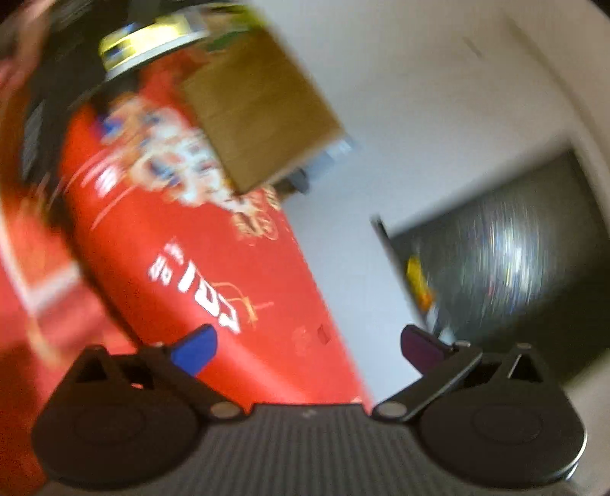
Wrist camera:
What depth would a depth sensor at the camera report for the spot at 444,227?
Its depth is about 130.4 cm.

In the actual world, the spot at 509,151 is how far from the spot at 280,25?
Looks like 128.9 cm.

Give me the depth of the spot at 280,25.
The depth is 82.2 cm.

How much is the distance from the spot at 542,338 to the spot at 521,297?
approx 29.7 cm

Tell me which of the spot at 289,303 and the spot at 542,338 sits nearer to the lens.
Looks like the spot at 289,303.

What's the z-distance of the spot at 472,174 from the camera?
Around 123.0 cm.

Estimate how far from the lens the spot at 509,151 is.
116.7 cm.

